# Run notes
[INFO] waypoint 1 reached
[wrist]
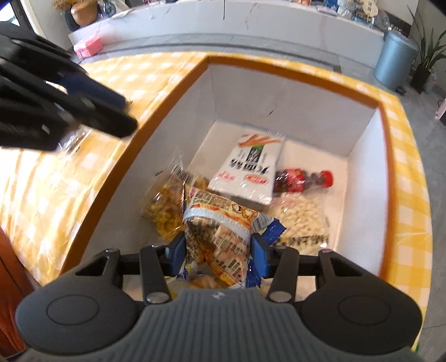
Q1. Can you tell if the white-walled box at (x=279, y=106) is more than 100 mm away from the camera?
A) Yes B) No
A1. A

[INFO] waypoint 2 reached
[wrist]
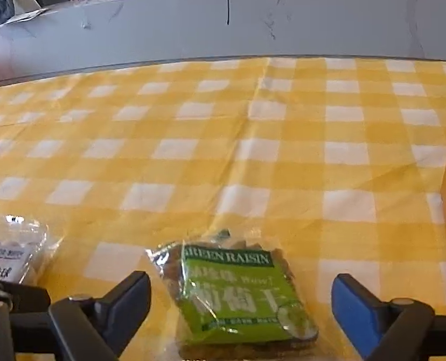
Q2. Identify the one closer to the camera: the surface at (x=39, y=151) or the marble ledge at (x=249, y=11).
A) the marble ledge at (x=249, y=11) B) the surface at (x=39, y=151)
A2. B

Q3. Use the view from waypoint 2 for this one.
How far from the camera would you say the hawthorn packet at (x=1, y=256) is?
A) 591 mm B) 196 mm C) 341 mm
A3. B

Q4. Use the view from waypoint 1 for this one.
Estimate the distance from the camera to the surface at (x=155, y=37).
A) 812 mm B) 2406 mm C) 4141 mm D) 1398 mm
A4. D

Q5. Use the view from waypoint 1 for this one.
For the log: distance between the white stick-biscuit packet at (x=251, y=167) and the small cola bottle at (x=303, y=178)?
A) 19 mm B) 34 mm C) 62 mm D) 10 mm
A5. C

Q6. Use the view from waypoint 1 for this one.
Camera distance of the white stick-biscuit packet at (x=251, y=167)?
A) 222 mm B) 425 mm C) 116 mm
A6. A

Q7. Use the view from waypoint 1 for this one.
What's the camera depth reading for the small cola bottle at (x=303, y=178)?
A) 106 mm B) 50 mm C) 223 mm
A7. C

